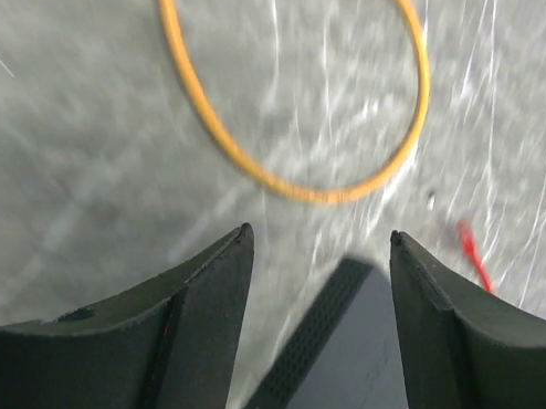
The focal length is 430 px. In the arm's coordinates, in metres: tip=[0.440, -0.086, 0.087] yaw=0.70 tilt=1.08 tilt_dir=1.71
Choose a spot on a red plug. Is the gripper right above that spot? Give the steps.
Red plug: pixel (465, 234)
Where the gripper would land: (216, 219)
Gap right in the picture ≈ 0.226 m
Gap up in the picture ≈ -0.030 m
Picture right, in the arm's axes = (cos(yaw), sin(yaw)) = (cos(0.70), sin(0.70)) = (0.765, 0.644)
Picture up, in the arm's axes = (-sin(yaw), cos(yaw)) = (-0.644, 0.765)
Move = gap right × picture right + gap up × picture up = 0.226 × (0.765, 0.644) + (-0.030) × (-0.644, 0.765) = (0.192, 0.123) m
Target = tip + move = (0.440, -0.086) + (0.192, 0.123) = (0.632, 0.037) m
Length of the move = √(0.192² + 0.123²) = 0.228 m
Lined up (within 0.02 m)? 0.228 ≥ 0.02, so no
